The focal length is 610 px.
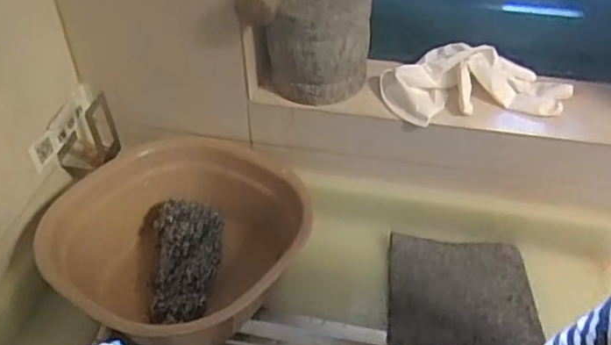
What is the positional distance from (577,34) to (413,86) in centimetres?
19.4

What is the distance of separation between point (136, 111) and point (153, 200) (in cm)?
10.0

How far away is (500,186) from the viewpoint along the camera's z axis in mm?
649

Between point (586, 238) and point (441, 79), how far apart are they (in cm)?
23.0

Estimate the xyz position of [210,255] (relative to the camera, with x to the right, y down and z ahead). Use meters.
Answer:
(-0.097, 0.084, 0.638)

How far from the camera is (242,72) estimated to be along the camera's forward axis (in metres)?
0.614

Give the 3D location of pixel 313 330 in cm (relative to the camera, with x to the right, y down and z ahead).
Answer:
(0.8, 15.3, 61.5)

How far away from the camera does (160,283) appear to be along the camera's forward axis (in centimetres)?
60.8

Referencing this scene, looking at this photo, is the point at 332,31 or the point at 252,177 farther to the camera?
the point at 252,177

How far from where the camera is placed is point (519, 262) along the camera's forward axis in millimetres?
658

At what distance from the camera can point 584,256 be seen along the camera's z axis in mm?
672

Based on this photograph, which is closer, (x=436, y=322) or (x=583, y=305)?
(x=436, y=322)

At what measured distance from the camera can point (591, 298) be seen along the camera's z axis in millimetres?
682

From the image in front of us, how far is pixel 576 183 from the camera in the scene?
630 millimetres

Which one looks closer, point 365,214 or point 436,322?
point 436,322

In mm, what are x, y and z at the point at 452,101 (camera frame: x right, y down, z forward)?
(158, -76, 652)

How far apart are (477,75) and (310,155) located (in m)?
0.196

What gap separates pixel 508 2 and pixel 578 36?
0.083 m

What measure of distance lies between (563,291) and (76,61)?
583 mm

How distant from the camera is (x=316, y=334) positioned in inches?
24.10

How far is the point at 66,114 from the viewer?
0.655m
